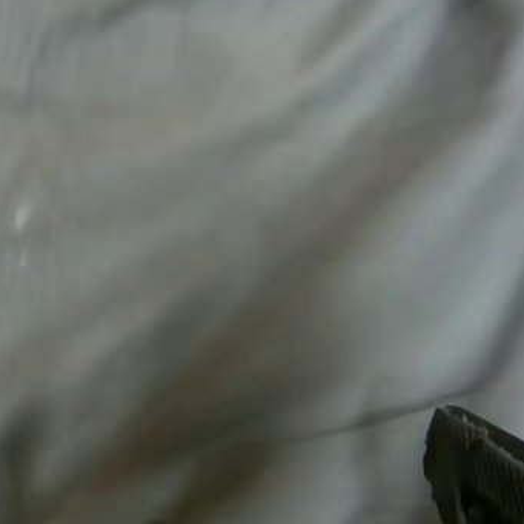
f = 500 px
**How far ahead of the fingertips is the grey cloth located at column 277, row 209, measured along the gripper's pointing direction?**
102 millimetres

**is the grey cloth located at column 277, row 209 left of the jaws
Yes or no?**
no

